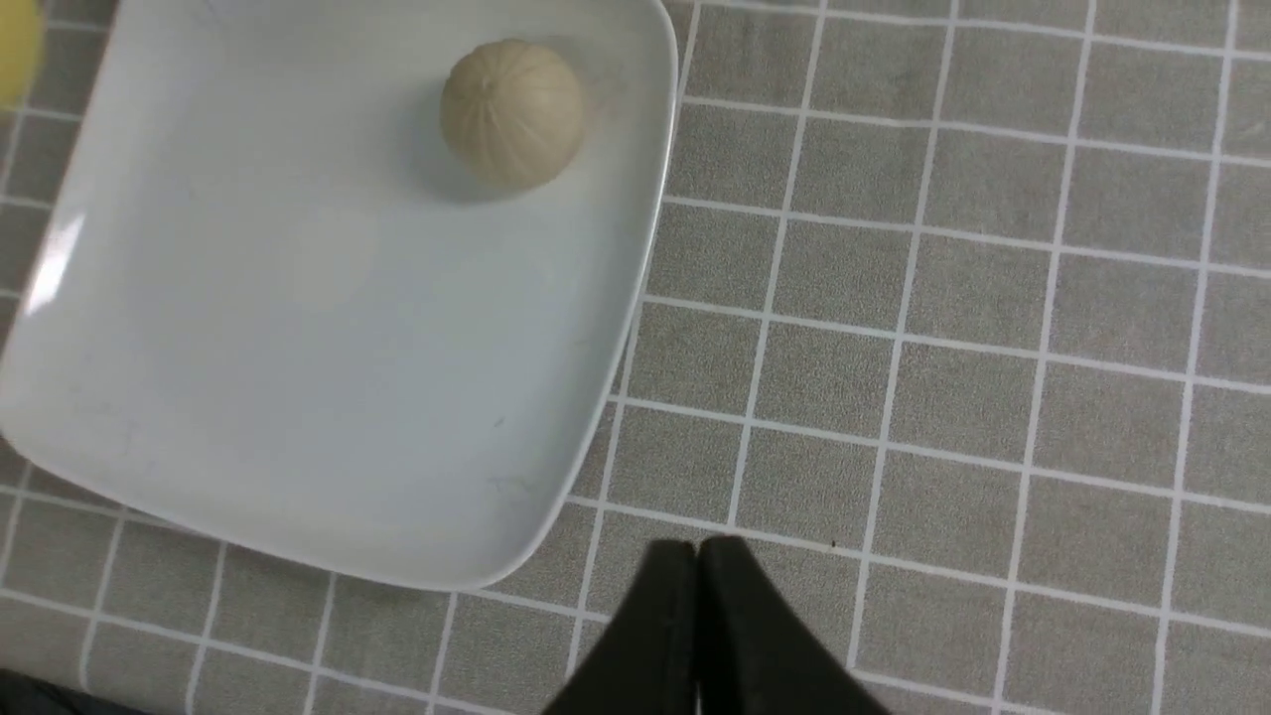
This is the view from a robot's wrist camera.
1. What width must the gripper clear to close on the off-white bun?
52 mm
